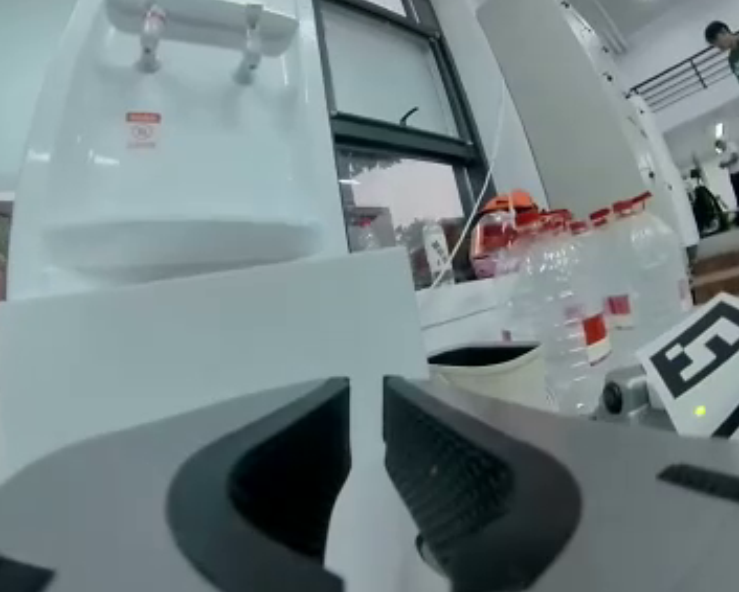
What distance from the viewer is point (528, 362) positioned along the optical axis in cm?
55.5

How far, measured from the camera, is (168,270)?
214mm

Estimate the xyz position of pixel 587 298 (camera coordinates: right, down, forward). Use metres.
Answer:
(0.473, 0.022, 0.622)

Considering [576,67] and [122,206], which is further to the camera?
[576,67]

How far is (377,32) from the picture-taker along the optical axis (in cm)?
127.1

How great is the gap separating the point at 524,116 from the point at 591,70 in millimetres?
368

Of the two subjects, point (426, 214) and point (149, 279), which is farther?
point (426, 214)

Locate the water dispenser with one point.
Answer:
(176,134)

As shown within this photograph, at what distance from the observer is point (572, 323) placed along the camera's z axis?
62.0 cm

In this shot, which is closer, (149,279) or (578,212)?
(149,279)

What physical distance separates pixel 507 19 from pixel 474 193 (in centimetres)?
93.4

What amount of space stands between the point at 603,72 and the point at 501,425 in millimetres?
1585

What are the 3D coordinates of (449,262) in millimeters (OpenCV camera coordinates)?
(227, -92, 884)

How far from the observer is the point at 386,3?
4.715ft

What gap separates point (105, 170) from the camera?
0.699ft

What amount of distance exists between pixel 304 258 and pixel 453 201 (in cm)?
138.3

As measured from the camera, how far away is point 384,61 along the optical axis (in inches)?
49.89

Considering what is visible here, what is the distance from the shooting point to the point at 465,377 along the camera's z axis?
1.859ft
